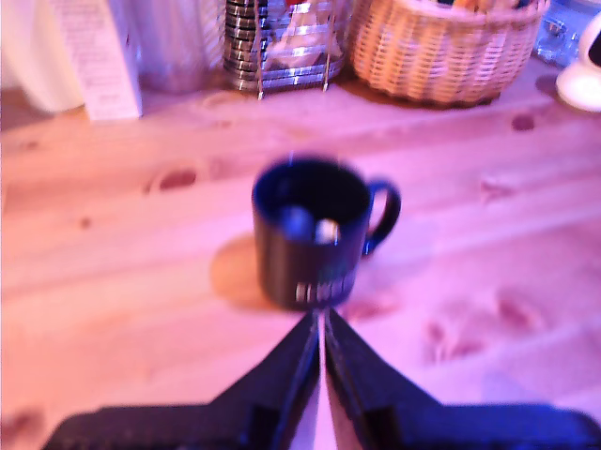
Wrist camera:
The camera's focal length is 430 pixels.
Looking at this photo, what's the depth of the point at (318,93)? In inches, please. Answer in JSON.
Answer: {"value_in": 21.4}
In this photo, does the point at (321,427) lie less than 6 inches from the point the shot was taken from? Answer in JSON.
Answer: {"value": false}
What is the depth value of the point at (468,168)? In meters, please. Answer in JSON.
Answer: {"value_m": 0.456}
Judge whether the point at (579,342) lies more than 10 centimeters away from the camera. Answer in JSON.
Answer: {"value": true}
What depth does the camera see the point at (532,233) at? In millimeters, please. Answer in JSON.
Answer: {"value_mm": 394}
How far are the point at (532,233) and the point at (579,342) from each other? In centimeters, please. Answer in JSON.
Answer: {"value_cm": 10.9}
